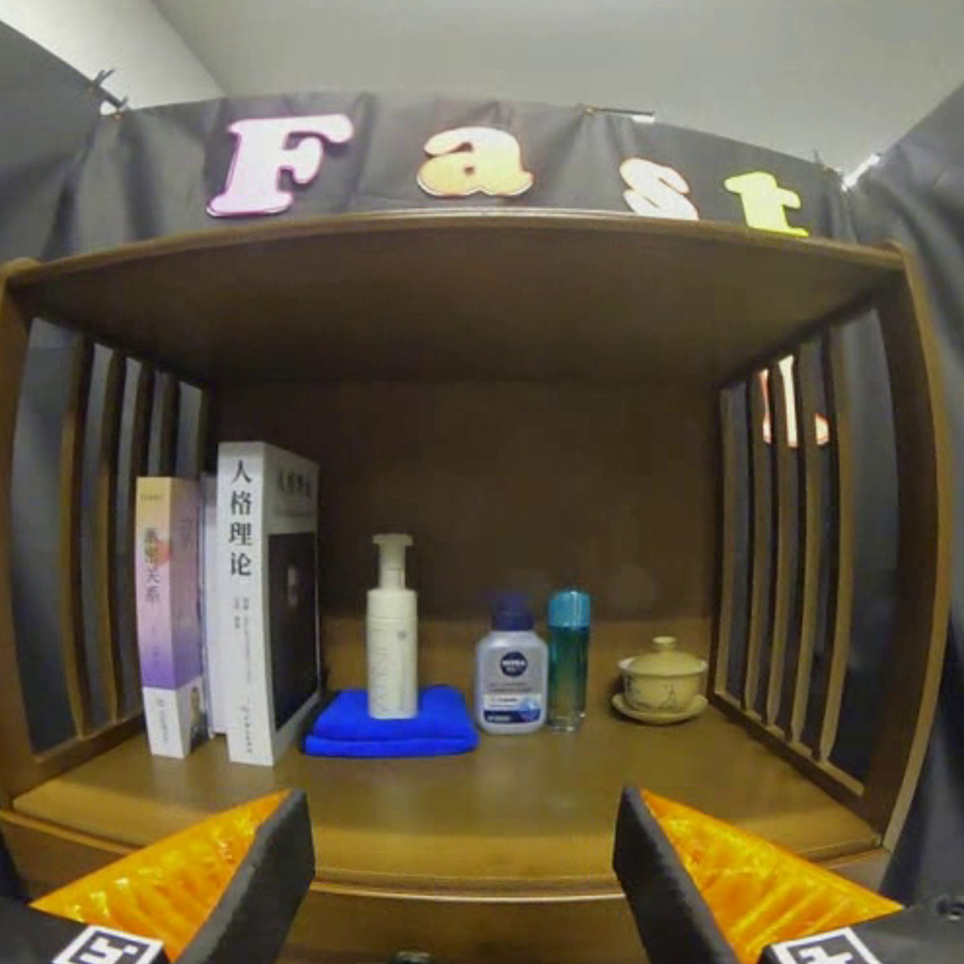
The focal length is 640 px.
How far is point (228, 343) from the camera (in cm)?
46.3
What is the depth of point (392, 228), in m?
0.292
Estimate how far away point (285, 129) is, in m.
1.070
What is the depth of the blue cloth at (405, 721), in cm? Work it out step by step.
Physical span ≈ 12.5 cm
Opposite edges: (311, 726), (471, 719)
Apparent span = √((471 − 311)² + (726 − 719)²) = 160 px
Depth = focal length × physical span ÷ apparent span = 640 × 12.5 ÷ 160 = 50.0 cm
